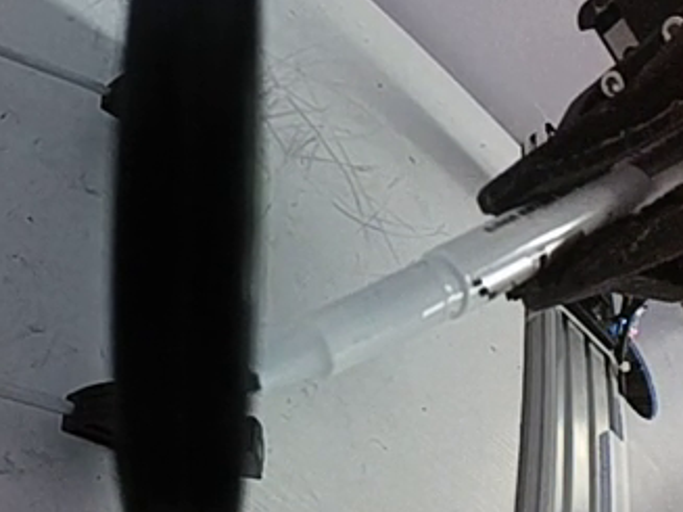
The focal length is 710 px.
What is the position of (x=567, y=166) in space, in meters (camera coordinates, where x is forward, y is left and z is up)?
(0.100, -0.033, 0.012)

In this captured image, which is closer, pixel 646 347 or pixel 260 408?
pixel 260 408

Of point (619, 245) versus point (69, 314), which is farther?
point (69, 314)

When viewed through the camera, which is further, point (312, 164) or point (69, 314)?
point (312, 164)

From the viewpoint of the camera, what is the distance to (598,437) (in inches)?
18.27

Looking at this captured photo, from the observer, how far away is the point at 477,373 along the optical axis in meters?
0.422

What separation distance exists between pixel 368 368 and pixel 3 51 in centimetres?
23.4

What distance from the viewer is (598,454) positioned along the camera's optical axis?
450 mm

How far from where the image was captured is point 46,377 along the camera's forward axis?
22.6 centimetres

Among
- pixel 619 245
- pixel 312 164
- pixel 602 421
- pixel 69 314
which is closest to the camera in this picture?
pixel 619 245

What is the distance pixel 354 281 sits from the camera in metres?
0.385

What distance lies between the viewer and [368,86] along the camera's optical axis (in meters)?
0.546

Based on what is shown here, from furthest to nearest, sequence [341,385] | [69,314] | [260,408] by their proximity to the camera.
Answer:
[341,385] > [260,408] > [69,314]

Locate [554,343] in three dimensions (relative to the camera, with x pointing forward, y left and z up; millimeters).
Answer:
(496, -154, -64)

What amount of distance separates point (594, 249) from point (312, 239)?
0.936 feet

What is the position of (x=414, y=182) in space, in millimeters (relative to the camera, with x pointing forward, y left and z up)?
(505, -52, 51)

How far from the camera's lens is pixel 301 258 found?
364 millimetres

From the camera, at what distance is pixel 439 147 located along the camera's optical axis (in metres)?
0.574

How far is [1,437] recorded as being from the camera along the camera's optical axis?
0.202 m

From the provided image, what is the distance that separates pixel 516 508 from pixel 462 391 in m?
0.075

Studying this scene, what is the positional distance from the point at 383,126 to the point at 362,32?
13.1cm

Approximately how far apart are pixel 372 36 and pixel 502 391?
346mm

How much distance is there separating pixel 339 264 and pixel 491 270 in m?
0.297
